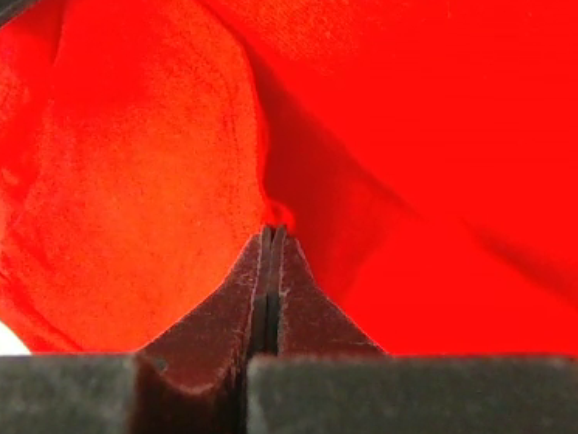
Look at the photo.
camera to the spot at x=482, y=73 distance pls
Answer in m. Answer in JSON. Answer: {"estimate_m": 0.150}
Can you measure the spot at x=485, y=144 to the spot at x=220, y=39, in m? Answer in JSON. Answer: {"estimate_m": 0.094}
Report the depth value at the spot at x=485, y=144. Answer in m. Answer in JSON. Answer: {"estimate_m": 0.156}
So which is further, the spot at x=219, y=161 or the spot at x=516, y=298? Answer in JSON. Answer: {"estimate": "spot at x=219, y=161"}
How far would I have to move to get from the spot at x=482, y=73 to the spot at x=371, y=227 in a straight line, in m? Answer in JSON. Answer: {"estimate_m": 0.058}
